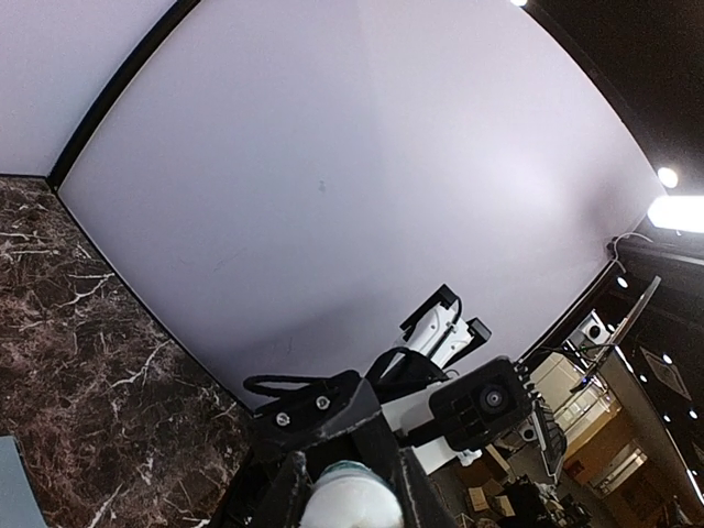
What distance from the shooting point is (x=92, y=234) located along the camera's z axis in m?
0.727

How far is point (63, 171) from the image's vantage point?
2.289 ft

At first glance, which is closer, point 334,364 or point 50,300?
point 50,300

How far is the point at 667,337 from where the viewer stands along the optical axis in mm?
3216

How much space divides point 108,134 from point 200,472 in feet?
2.328

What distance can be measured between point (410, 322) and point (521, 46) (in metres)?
0.572

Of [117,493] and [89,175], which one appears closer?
[117,493]

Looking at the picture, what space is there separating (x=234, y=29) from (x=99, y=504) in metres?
0.821

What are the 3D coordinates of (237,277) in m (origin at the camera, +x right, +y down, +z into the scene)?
(-0.202, 0.023, 0.704)

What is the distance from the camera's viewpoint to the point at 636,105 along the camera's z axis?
171.8 centimetres

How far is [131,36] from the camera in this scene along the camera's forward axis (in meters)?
0.599

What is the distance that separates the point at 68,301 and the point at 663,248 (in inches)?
38.07

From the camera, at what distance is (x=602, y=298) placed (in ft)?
2.053

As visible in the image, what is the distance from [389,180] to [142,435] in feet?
1.863

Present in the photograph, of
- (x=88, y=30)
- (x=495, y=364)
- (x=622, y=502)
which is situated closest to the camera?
(x=495, y=364)

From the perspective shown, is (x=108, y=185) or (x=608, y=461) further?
(x=608, y=461)

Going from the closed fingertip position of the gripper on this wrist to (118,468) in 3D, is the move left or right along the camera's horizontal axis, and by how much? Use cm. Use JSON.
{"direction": "left", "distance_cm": 27.7}

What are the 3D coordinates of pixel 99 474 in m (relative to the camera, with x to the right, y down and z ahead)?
(-0.285, 0.244, 0.331)

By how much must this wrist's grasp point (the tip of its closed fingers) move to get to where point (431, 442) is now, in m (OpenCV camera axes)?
(0.046, 0.043, 0.096)

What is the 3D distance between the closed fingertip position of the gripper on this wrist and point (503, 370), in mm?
113

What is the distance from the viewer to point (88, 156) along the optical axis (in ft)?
2.321

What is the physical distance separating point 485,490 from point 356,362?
3069mm

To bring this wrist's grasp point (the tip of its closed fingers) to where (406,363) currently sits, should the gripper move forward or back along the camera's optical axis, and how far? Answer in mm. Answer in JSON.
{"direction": "forward", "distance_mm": 188}

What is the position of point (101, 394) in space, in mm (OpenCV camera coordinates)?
(-331, 177, 426)

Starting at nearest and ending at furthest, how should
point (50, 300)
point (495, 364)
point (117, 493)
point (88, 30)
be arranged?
point (495, 364) < point (117, 493) < point (50, 300) < point (88, 30)

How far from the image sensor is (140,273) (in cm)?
72.5

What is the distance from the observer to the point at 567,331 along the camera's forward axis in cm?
63.6
